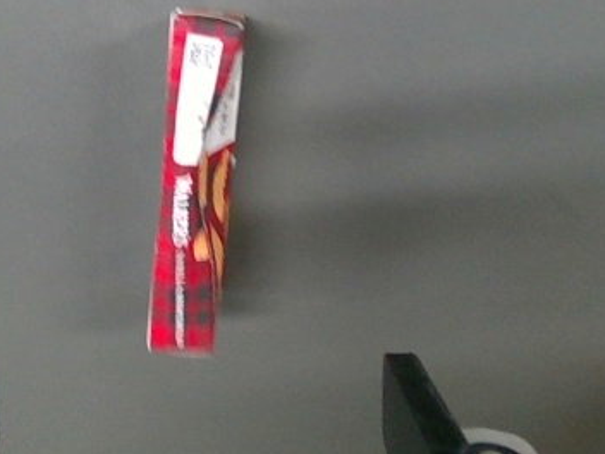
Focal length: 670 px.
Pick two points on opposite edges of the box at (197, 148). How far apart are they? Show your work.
Physical size ≈ 21.7 cm
Opposite edges: (183, 353), (208, 10)
Apparent size = √((208 − 183)² + (353 − 10)²) = 344 px
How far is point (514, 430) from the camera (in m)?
0.539
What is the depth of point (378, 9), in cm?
46.8
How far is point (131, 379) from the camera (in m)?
0.541
